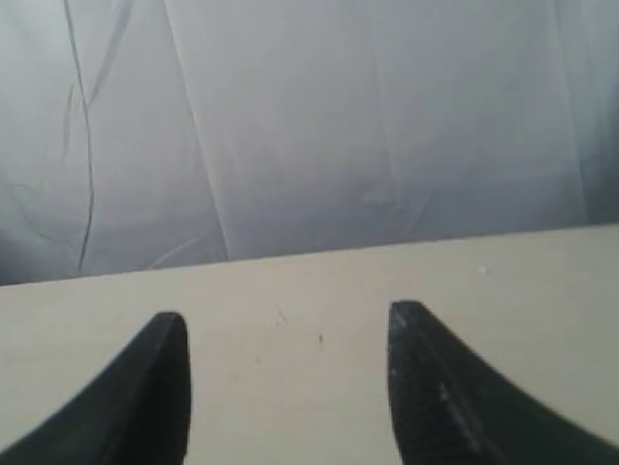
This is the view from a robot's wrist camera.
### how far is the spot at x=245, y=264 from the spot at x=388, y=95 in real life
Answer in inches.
10.9 inches

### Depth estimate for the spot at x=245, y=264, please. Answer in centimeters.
74.4 centimeters

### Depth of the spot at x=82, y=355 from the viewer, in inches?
23.9 inches

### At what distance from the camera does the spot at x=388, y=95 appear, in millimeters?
778 millimeters

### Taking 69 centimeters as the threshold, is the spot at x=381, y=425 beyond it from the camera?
no

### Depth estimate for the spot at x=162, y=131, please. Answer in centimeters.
85.1 centimeters

